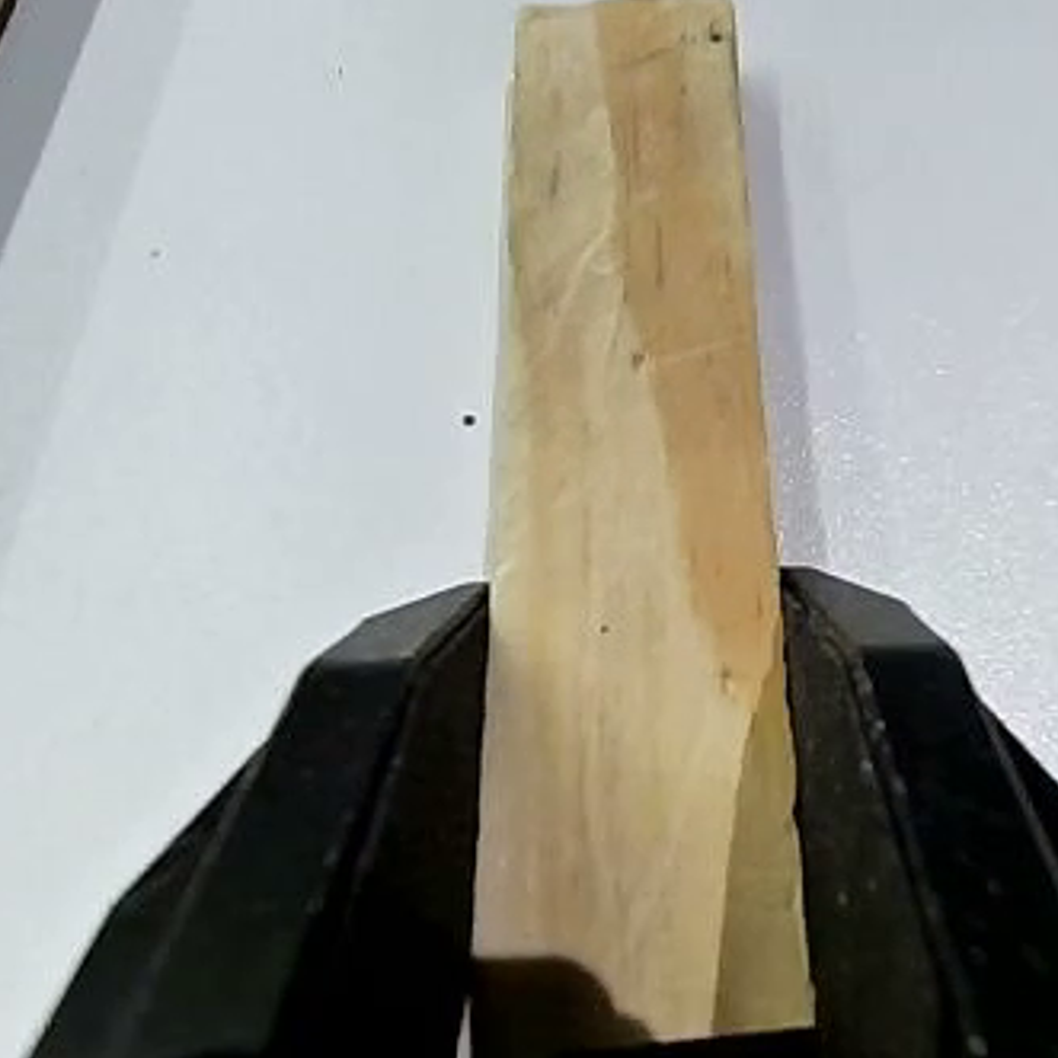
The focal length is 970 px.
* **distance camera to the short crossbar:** 4 inches
